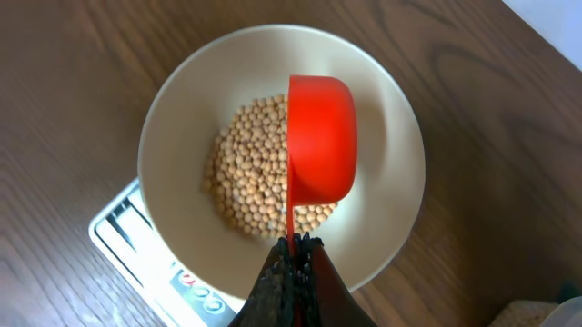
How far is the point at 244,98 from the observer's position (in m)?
0.23

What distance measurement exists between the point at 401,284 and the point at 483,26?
28.7 centimetres

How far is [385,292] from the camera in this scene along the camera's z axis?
26.4 centimetres

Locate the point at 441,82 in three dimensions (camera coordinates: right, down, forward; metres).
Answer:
(0.159, -0.082, 0.303)

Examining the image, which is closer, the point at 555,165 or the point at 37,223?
the point at 37,223

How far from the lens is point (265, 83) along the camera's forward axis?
0.742ft

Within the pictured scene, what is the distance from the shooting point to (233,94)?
0.22 metres

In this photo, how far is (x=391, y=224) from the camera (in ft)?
0.60

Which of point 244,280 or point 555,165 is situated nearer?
point 244,280

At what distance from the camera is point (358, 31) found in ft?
1.00

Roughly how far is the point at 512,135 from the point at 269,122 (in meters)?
0.25

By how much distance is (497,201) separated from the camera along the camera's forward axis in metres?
0.29

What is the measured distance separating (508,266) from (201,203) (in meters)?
0.29

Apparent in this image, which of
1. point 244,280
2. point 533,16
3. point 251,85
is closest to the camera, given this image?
point 244,280

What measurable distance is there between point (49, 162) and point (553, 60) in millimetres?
516

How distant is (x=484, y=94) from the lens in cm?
30.5

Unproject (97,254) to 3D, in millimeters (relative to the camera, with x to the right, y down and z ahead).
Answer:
(-162, 79, 249)
